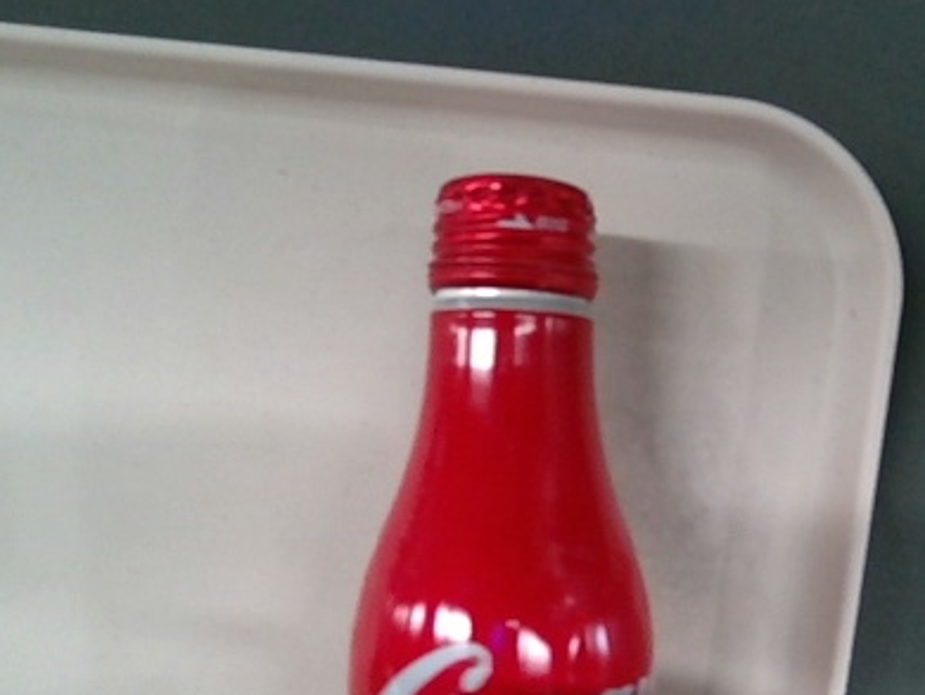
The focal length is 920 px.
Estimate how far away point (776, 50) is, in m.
0.178
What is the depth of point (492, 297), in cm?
13.7
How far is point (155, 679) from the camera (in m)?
0.189
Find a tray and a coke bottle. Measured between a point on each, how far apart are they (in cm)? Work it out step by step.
Tray: at (84, 347), depth: about 18.7 cm
Coke bottle: at (504, 679), depth: about 12.8 cm
Gap across the image: about 10.5 cm
Depth gap = 18.7 - 12.8 = 5.9 cm
Total distance = sqrt(gap across the image^2 + depth gap^2) = sqrt(10.5^2 + 5.9^2) = 12.0 cm
